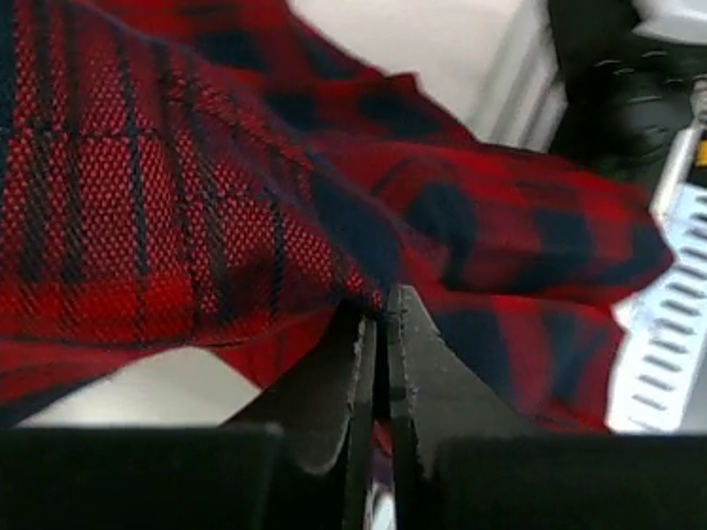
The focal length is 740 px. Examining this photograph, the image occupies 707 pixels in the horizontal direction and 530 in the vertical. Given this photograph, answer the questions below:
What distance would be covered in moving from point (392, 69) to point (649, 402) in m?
0.251

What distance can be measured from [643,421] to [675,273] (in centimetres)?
8.3

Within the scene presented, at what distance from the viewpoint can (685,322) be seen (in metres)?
0.394

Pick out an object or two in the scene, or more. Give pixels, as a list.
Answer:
- skirt (76, 182)

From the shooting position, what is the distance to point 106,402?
1.458ft

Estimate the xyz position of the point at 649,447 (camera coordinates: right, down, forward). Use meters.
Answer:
(0.014, 0.009, 0.035)

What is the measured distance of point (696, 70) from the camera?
0.293 meters

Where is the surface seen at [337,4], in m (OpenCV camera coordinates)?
(-0.011, -0.175, 0.485)

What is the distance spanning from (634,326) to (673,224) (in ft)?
0.211

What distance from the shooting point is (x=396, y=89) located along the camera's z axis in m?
0.426

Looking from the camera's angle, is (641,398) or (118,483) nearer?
(118,483)

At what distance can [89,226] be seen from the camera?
10.7 centimetres

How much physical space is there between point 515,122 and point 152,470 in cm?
42.7

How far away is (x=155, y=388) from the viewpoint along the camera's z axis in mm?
442

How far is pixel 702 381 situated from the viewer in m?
0.387

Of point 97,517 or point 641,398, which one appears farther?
point 641,398

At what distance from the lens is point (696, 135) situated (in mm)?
417

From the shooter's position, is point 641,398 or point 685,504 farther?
point 641,398
